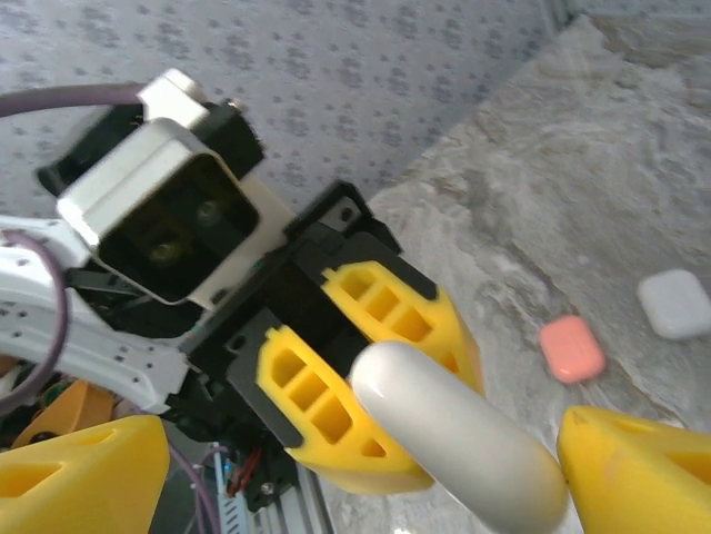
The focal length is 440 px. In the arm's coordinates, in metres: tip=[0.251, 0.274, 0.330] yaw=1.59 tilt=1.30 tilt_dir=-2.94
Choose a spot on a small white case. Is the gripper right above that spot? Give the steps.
Small white case: at (676, 303)
Spot straight below the gripper: (390, 452)
Gap right in the image: about 0.125 m
Gap up in the image: about 0.188 m
Image right, in the arm's axes = (cos(yaw), sin(yaw)) = (cos(1.59), sin(1.59)) = (-0.019, 1.000)
Image up, in the arm's axes = (-sin(yaw), cos(yaw)) = (-1.000, -0.019)
Move = gap right * image right + gap up * image up = 0.125 * (-0.019, 1.000) + 0.188 * (-1.000, -0.019) = (-0.190, 0.121) m
New position = tip + move = (0.251, 0.274) + (-0.190, 0.121) = (0.061, 0.395) m
Length of the move = sqrt((-0.190)^2 + 0.121^2) = 0.225 m
Lined up (within 0.02 m)? 0.225 >= 0.02, so no
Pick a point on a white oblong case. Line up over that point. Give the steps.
White oblong case: at (467, 452)
Spot straight below the gripper: (390, 452)
Gap right in the image: about 0.018 m
Gap up in the image: about -0.003 m
Image right, in the arm's axes = (cos(yaw), sin(yaw)) = (cos(1.59), sin(1.59)) = (-0.019, 1.000)
Image up, in the arm's axes = (-sin(yaw), cos(yaw)) = (-1.000, -0.019)
Move = gap right * image right + gap up * image up = 0.018 * (-0.019, 1.000) + (-0.003) * (-1.000, -0.019) = (0.003, 0.018) m
New position = tip + move = (0.251, 0.274) + (0.003, 0.018) = (0.254, 0.292) m
Length of the move = sqrt(0.003^2 + 0.018^2) = 0.018 m
Lined up before moving (within 0.02 m)? 0.018 < 0.02, so yes
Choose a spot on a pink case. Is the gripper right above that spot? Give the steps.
Pink case: at (573, 347)
Spot straight below the gripper: (390, 452)
Gap right in the image: about 0.038 m
Gap up in the image: about 0.178 m
Image right, in the arm's axes = (cos(yaw), sin(yaw)) = (cos(1.59), sin(1.59)) = (-0.019, 1.000)
Image up, in the arm's axes = (-sin(yaw), cos(yaw)) = (-1.000, -0.019)
Move = gap right * image right + gap up * image up = 0.038 * (-0.019, 1.000) + 0.178 * (-1.000, -0.019) = (-0.179, 0.035) m
New position = tip + move = (0.251, 0.274) + (-0.179, 0.035) = (0.072, 0.309) m
Length of the move = sqrt((-0.179)^2 + 0.035^2) = 0.182 m
Lined up (within 0.02 m)? 0.182 >= 0.02, so no
